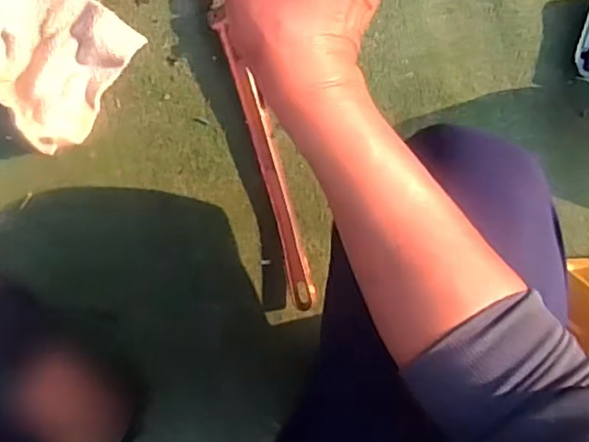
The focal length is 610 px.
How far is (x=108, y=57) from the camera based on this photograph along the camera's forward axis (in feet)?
2.117

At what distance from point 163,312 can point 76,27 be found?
0.333m

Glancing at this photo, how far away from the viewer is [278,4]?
1.037 feet

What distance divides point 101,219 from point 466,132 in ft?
1.390

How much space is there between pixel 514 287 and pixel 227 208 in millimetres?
393

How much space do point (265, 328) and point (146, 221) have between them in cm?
18.7

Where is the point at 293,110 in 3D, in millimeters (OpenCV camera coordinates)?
(-1, -63, 339)

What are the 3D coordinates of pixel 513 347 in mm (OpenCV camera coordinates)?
(119, 67, 340)

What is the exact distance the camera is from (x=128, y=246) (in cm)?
69.2

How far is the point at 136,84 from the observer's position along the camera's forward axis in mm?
664

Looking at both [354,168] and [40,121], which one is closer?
[354,168]

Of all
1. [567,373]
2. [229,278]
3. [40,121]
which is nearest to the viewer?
[567,373]

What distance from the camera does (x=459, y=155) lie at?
0.435m

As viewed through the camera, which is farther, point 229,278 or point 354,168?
point 229,278

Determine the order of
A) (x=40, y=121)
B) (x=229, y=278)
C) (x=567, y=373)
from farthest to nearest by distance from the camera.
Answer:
(x=229, y=278)
(x=40, y=121)
(x=567, y=373)

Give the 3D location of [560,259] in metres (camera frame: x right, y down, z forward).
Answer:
(0.191, 0.026, 0.442)

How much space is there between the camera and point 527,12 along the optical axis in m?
0.652

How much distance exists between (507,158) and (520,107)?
10.88 inches

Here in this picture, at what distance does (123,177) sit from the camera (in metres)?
0.685

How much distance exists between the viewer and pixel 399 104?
25.95 inches

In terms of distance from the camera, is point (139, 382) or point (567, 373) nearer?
point (567, 373)

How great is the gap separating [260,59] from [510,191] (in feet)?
0.671

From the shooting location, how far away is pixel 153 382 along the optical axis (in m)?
0.734
